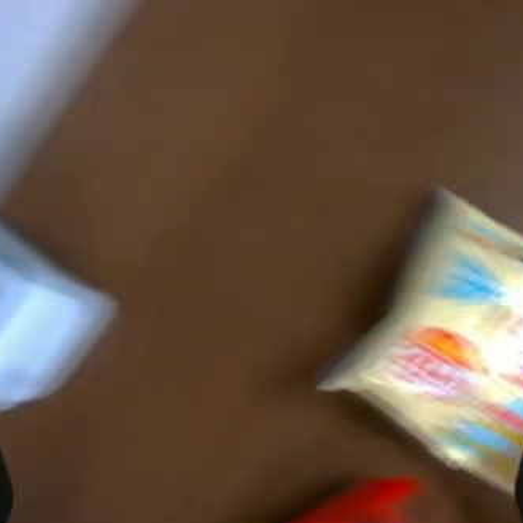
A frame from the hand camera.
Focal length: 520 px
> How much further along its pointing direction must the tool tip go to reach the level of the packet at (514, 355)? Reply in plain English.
In the gripper's forward direction, the gap from the tips to the packet at (514, 355) measures 14.4 centimeters.
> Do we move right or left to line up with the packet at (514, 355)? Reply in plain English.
In the photo, the packet at (514, 355) is found to the right of the gripper.
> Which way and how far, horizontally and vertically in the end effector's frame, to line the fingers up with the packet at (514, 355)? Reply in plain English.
In the tool frame, pointing the fingers straight at the packet at (514, 355) calls for a shift of 12.3 centimeters to the right and 7.0 centimeters down.
